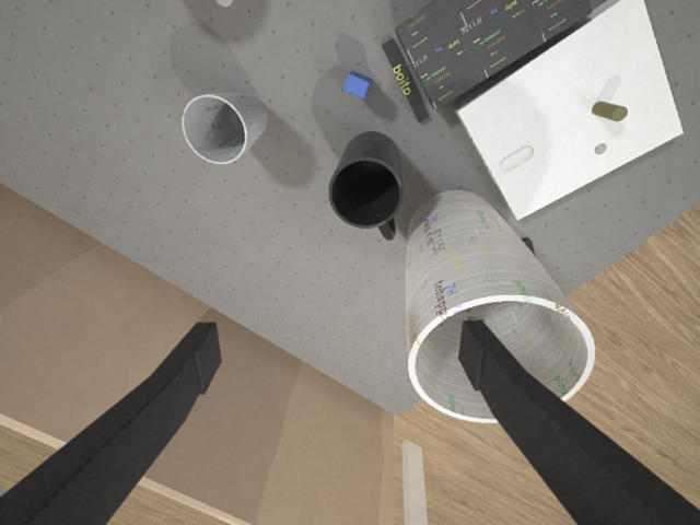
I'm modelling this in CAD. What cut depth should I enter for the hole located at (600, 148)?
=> 0.9 cm
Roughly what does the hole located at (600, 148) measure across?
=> 1.1 cm
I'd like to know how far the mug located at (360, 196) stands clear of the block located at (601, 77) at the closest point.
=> 7.0 cm
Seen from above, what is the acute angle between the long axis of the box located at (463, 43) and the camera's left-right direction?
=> 33 deg
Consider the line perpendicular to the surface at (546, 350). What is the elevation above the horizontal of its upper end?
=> 1 deg
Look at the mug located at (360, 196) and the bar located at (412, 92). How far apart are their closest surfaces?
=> 3.3 cm
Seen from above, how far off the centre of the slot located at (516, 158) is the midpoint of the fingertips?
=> 14.8 cm
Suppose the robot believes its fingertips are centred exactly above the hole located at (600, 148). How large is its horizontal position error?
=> 22.7 cm
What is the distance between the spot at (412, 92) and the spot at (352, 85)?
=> 7.5 cm
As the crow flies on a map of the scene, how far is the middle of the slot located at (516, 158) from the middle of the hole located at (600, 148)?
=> 8.0 cm
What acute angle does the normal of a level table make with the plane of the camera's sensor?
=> 59 deg
